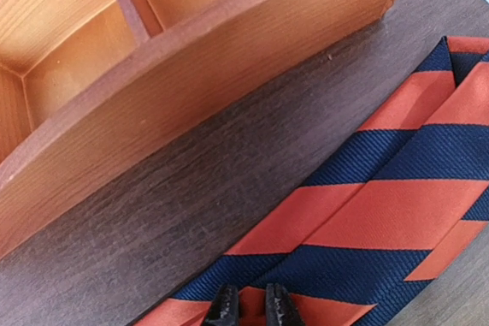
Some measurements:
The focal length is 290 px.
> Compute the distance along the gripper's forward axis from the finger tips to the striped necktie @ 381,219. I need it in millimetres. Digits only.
6
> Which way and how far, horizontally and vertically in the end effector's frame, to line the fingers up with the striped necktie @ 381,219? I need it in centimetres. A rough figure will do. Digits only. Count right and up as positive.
[4, 3]
